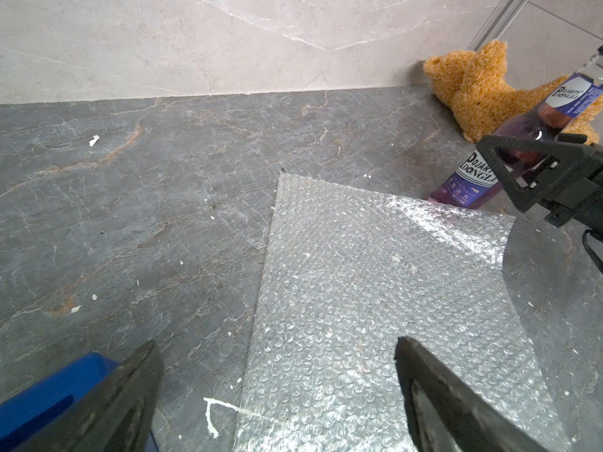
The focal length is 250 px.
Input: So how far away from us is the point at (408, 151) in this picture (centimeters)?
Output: 46.8 centimeters
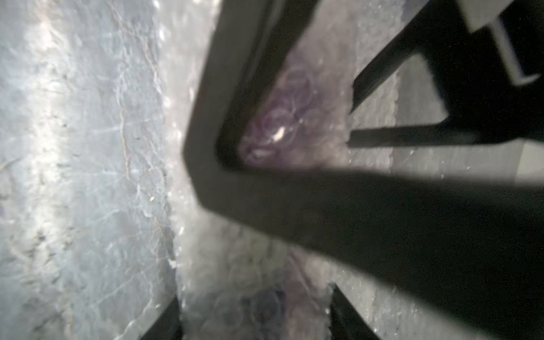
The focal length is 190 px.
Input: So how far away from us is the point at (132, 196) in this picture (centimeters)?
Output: 8.8 centimeters
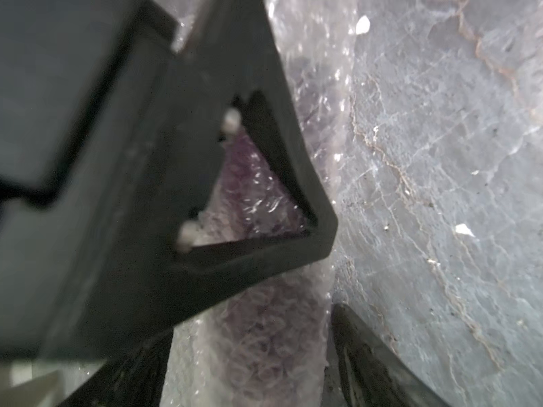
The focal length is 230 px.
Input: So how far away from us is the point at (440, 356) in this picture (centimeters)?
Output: 10.7 centimeters
